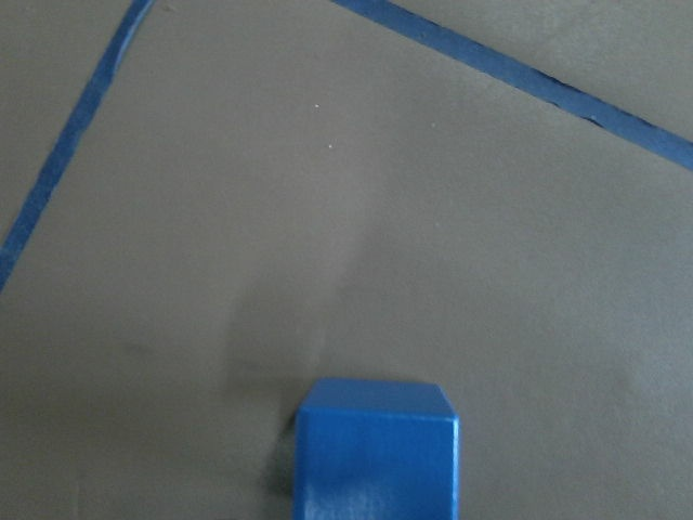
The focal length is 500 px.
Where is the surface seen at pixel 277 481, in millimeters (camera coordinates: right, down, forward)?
(-28, 90, 202)

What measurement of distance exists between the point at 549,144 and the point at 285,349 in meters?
0.14

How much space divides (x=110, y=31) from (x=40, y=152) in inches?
2.37

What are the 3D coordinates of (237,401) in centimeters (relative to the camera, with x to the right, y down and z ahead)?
(-4.5, 5.8, 20.5)

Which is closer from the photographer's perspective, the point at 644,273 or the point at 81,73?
the point at 644,273

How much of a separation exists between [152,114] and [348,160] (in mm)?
86

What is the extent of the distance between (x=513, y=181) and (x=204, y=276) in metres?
0.13

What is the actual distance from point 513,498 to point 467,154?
137mm

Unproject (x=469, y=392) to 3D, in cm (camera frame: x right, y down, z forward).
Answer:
(4.8, 5.3, 19.8)

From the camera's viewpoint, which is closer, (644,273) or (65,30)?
(644,273)

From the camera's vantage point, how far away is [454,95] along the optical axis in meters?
0.20

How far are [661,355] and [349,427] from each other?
129 millimetres

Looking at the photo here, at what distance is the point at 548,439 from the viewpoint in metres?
0.20

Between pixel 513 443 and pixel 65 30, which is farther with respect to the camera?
pixel 65 30

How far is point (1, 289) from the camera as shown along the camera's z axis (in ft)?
0.70

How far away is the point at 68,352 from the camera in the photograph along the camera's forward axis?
0.21m

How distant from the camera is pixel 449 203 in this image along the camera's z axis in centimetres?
20.3

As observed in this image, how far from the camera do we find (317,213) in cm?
20.6

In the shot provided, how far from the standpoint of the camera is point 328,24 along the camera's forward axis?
0.689ft

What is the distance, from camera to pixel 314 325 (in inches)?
8.03

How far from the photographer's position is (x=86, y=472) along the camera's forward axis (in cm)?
20.7
